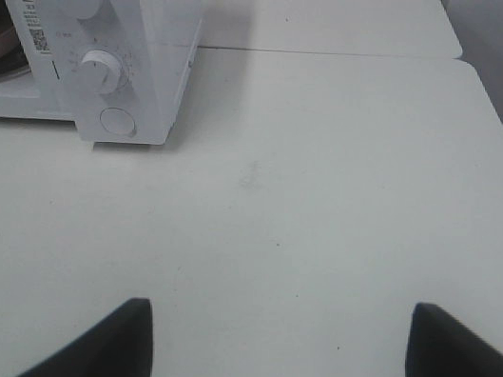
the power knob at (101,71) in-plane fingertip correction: 15.9 cm left; 3.5 cm up.
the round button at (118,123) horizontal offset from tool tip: 16.4 cm left.
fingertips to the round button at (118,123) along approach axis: 39.5 cm.
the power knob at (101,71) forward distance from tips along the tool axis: 35.2 cm.
